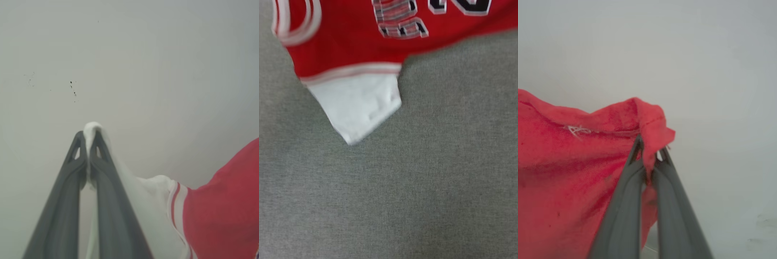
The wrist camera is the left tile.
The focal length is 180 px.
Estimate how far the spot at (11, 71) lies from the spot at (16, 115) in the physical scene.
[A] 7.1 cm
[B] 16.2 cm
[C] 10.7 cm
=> [C]
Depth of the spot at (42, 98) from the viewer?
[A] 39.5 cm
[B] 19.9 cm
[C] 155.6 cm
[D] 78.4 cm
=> [A]
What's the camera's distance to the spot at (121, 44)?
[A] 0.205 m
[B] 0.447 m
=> [B]
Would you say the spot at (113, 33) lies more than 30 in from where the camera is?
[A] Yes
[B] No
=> [B]
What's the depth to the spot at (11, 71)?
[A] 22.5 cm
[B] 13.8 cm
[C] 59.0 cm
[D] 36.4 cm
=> [D]
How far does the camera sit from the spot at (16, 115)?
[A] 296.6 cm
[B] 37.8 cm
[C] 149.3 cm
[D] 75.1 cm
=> [B]
